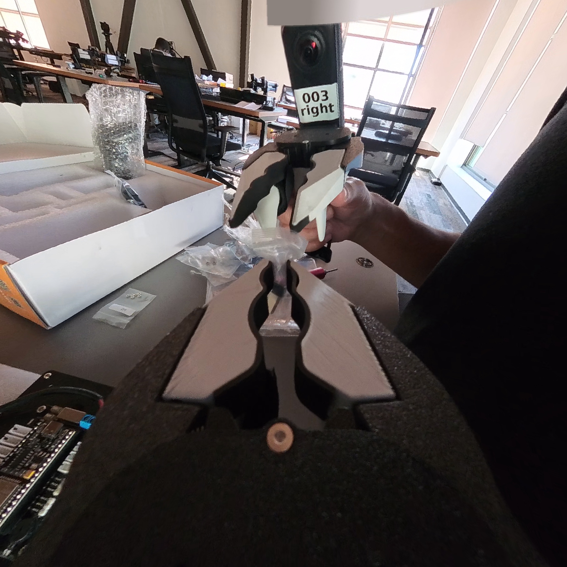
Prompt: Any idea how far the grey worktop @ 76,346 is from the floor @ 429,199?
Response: 14 ft.

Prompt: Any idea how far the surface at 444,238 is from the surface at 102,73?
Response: 13 ft.

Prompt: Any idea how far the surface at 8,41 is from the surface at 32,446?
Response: 28 ft.

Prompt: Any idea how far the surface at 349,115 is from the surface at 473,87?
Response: 7 ft.

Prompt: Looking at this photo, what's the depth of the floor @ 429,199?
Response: 12 ft.

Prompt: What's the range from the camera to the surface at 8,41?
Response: 15 ft.

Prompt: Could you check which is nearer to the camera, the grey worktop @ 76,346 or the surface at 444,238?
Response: The grey worktop @ 76,346.

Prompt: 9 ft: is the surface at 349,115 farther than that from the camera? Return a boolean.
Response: True

